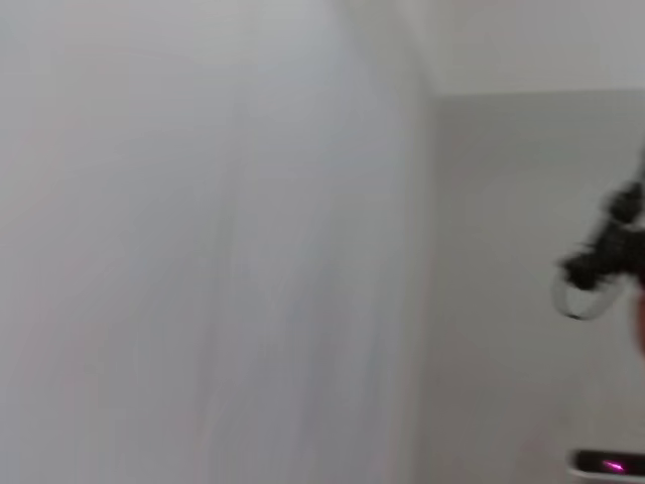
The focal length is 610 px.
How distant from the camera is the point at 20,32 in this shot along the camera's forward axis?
0.46 metres

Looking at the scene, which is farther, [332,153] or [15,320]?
[332,153]

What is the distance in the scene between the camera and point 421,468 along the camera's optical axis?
158.4 cm

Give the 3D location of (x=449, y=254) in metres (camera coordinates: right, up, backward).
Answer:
(0.369, -0.027, -1.692)

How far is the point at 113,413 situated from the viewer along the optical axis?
564mm

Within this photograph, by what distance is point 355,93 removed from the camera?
108.5cm

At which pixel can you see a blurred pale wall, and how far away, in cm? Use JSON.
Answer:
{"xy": [203, 243], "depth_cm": 67.8}

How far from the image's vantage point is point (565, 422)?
1.52 meters

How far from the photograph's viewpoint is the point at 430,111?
1567 millimetres

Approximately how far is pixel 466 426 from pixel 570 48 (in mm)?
1035

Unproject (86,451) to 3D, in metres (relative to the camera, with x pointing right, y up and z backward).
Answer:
(-0.199, -0.179, -0.536)

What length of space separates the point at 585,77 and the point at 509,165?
0.30 m

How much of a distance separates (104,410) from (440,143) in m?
1.33

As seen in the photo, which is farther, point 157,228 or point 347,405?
point 347,405

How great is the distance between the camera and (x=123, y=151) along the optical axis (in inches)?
22.13

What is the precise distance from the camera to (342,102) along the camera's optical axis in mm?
1031

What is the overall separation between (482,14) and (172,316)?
1426 millimetres

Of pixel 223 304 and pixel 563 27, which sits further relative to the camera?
pixel 563 27
